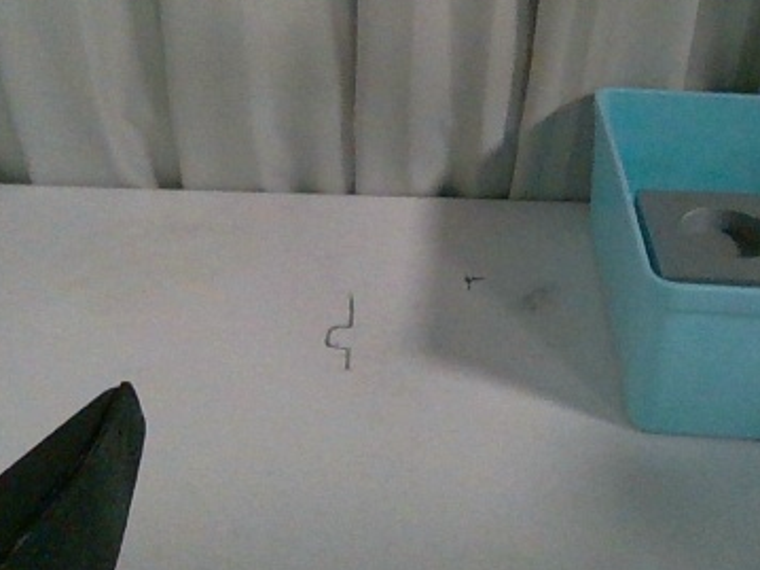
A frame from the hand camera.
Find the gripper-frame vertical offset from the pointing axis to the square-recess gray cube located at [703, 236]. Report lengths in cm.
Down 18.0 cm
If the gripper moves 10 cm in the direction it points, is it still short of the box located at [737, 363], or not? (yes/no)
Yes
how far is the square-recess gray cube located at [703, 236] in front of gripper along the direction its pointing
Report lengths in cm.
33.4 cm
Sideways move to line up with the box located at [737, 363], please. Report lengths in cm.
Right 16.2 cm
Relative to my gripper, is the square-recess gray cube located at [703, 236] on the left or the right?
Right
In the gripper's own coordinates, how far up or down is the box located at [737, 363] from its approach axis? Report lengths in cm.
Down 20.0 cm
